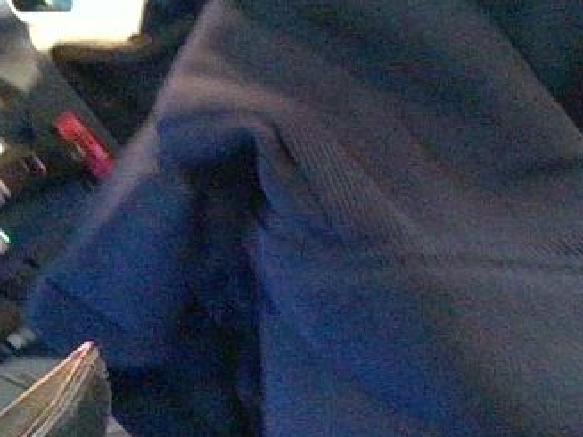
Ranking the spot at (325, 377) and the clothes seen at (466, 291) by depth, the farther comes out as the spot at (325, 377).
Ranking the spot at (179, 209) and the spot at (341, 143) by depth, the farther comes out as the spot at (179, 209).
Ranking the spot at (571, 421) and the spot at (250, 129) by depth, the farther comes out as the spot at (250, 129).
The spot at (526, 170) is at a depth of 4 inches.
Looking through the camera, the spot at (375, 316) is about 4 inches away.
